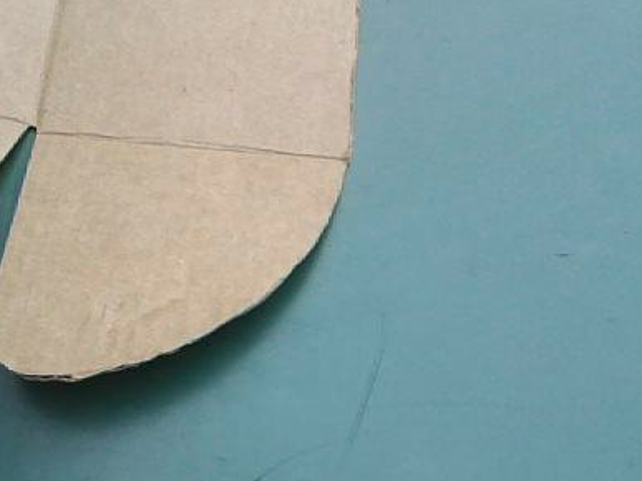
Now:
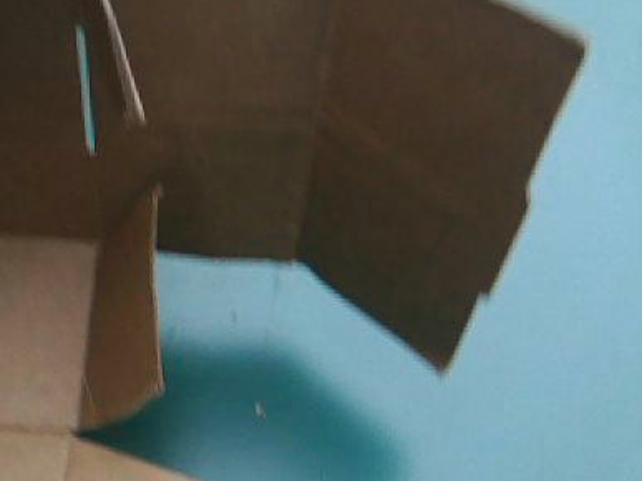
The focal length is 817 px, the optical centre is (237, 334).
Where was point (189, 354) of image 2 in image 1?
out of view
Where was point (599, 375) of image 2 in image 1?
out of view
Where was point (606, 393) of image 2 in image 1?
out of view
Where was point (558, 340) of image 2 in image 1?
out of view
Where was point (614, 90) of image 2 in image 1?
out of view
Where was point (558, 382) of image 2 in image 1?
out of view
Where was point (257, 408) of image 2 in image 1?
out of view
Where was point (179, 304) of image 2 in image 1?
out of view
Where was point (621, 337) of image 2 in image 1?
out of view
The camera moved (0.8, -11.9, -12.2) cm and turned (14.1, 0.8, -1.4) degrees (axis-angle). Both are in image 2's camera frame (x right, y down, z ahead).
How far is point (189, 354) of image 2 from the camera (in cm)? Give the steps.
Match in image 1: out of view, so can't triangulate
Depth ≈ 45.5 cm
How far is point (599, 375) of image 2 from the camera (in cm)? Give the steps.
Match in image 1: out of view, so can't triangulate
Depth ≈ 46.0 cm
